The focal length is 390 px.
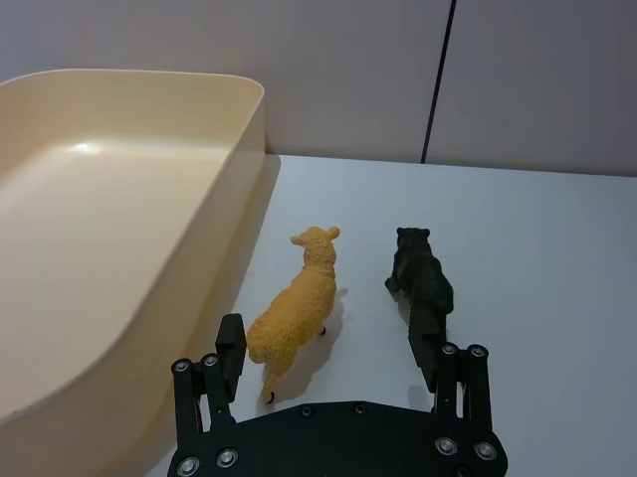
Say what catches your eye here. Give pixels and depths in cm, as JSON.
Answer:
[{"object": "sheep", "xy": [296, 311], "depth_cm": 20.0}, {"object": "bear", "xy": [420, 277], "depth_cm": 21.8}]

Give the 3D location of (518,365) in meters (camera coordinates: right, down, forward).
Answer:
(0.123, 0.077, 0.238)

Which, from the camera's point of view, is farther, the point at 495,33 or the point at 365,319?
the point at 495,33

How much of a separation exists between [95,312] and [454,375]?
0.787ft

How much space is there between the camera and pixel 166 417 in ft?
0.69

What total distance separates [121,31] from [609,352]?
0.47 m

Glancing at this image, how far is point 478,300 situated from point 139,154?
357 millimetres

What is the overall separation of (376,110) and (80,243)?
292 mm

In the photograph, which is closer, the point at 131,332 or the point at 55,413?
the point at 55,413

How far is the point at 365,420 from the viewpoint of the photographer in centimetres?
11.1

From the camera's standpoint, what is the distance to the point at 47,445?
0.459ft

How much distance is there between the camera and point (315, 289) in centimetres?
21.0

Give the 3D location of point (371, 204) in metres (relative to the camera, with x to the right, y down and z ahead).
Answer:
(0.050, -0.032, 0.361)

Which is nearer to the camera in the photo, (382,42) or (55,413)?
(55,413)

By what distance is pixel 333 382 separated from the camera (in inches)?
9.02

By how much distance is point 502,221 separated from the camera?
0.34 meters

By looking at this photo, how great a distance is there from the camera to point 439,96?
369 mm

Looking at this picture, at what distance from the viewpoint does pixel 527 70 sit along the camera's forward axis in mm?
342
